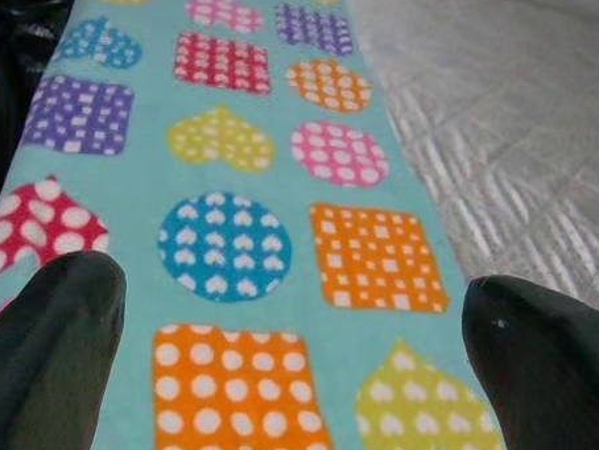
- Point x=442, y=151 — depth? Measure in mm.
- Approximately 749 mm
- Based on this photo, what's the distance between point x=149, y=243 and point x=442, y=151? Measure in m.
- Approximately 0.439 m
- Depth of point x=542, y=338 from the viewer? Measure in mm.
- Approximately 77 mm
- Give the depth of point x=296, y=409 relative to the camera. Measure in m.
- Approximately 0.409 m
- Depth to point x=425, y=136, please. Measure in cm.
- Approximately 76.6 cm
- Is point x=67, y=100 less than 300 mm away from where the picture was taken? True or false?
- False
